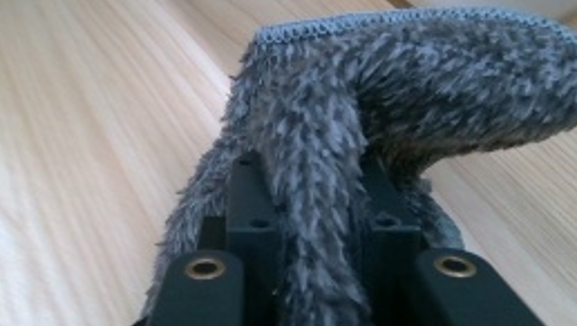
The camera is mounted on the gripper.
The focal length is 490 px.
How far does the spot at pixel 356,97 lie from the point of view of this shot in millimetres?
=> ~92 millimeters.
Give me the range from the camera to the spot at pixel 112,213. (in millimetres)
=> ~160 millimeters.
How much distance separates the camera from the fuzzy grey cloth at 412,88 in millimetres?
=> ~93 millimeters.
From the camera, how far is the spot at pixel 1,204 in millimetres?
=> ~158 millimeters.
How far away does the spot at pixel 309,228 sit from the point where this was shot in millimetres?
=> ~75 millimeters.
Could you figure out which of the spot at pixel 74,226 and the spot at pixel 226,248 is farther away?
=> The spot at pixel 74,226.
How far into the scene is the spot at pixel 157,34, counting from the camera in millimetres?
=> ~203 millimeters.
